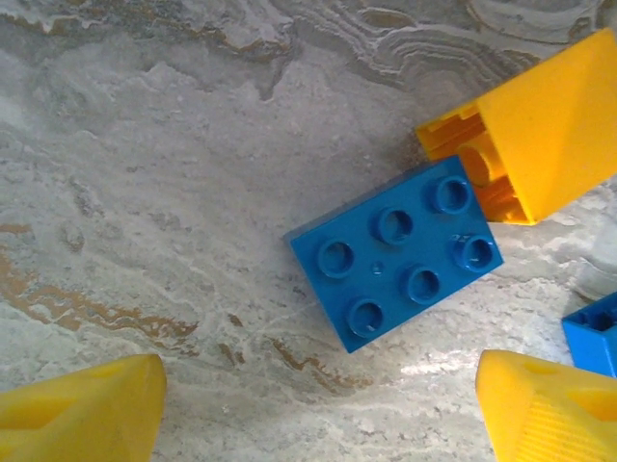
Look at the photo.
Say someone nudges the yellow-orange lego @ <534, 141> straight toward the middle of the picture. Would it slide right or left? Left.
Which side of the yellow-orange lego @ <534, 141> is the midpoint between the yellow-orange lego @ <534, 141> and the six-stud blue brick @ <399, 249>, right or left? Left.
